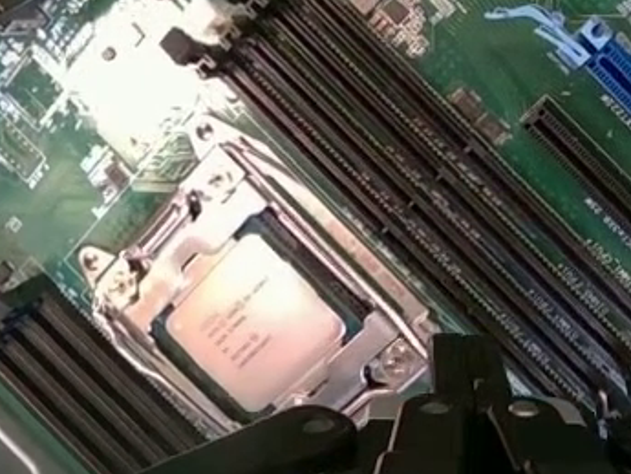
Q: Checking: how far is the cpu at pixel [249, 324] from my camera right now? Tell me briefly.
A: The camera sees the cpu at pixel [249, 324] at a depth of 20.6 cm.
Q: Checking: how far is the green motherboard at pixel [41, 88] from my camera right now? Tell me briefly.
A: The camera sees the green motherboard at pixel [41, 88] at a depth of 21.5 cm.
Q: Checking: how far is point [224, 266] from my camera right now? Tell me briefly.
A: The camera sees point [224, 266] at a depth of 20.4 cm.
